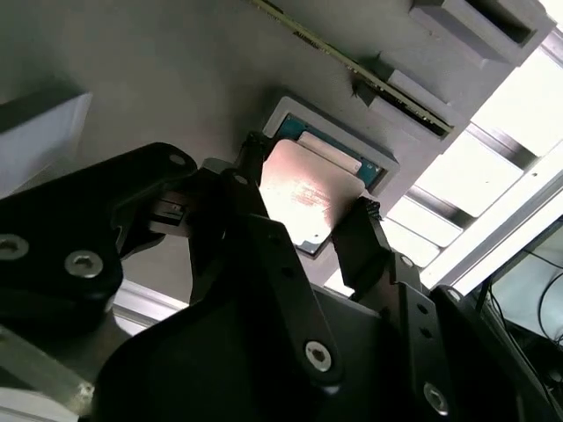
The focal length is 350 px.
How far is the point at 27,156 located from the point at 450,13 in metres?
0.148

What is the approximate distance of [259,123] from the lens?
14.8 centimetres

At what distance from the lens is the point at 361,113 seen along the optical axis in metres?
0.145

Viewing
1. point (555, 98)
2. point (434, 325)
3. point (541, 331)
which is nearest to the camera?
point (434, 325)

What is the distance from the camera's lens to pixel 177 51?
13.4 centimetres

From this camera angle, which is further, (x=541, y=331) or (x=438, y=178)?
(x=541, y=331)

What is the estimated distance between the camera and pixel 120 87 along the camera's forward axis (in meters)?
0.141

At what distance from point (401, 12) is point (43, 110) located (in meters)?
0.133

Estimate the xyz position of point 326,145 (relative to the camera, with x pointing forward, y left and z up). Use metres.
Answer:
(0.139, -0.019, 0.025)

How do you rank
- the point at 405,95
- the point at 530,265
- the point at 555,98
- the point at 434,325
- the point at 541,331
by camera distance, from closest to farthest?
the point at 434,325
the point at 405,95
the point at 555,98
the point at 530,265
the point at 541,331

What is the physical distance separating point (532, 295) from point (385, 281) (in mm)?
1378

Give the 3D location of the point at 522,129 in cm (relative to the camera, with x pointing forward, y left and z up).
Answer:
(15.6, -11.0, 3.6)

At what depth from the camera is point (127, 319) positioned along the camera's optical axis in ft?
0.732

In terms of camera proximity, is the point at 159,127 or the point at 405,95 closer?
the point at 405,95

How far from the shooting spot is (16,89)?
0.464 ft

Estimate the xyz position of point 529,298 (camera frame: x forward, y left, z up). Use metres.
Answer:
(1.184, -0.855, -0.306)

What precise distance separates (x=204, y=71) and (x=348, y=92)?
5.8 centimetres

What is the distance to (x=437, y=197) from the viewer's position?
0.576 feet

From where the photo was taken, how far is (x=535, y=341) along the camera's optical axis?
1.406 meters

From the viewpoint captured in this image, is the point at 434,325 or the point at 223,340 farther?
the point at 434,325

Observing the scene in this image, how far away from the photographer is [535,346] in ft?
4.738

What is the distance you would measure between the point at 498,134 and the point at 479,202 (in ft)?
0.117

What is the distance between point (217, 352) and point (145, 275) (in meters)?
0.146
